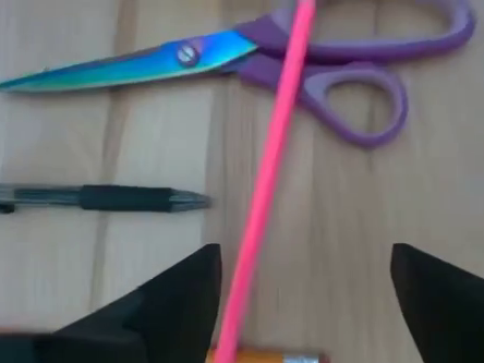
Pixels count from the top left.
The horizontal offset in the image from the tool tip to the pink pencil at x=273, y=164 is 1 cm to the left.
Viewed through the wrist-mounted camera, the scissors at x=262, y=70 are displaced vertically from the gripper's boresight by 6 cm up.
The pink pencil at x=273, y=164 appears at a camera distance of 14 cm.
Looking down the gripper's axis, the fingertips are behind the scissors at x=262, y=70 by 6 cm.
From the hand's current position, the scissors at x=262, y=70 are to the left.
